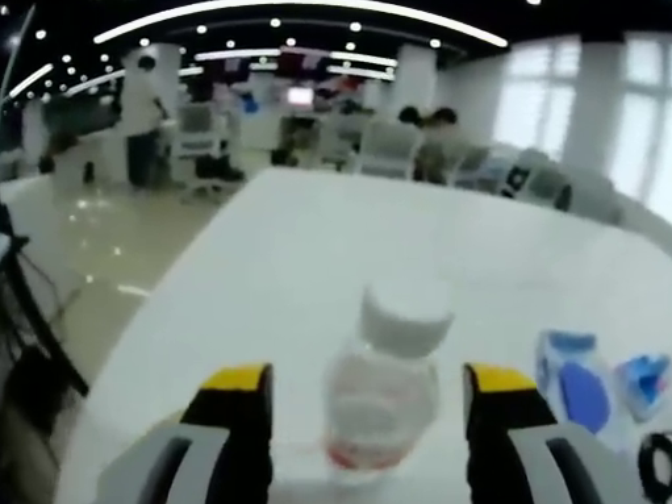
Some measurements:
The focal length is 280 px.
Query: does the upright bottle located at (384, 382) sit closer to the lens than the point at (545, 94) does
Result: yes
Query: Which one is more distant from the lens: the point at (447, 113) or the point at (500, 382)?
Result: the point at (447, 113)
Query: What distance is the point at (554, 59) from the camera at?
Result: around 2.06 m
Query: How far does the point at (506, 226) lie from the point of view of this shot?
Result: around 0.67 m
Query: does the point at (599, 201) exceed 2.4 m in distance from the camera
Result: no
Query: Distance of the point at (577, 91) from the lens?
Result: around 1.82 m
